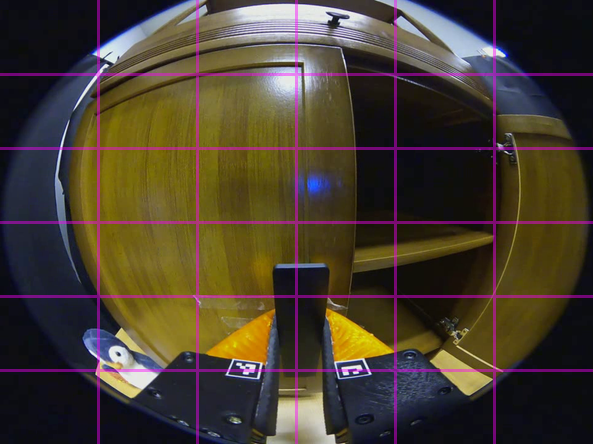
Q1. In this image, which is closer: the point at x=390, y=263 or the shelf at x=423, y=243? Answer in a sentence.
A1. It looks like the point at x=390, y=263 is nearer.

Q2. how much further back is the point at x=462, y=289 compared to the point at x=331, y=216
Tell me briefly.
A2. Roughly 0.111 m.

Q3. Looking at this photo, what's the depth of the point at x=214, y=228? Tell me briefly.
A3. 0.122 m or so.

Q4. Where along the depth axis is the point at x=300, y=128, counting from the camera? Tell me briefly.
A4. Somewhere near 0.112 m.

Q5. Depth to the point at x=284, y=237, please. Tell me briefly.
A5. Around 0.128 m.

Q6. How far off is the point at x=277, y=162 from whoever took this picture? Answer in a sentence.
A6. The depth is 0.116 m.

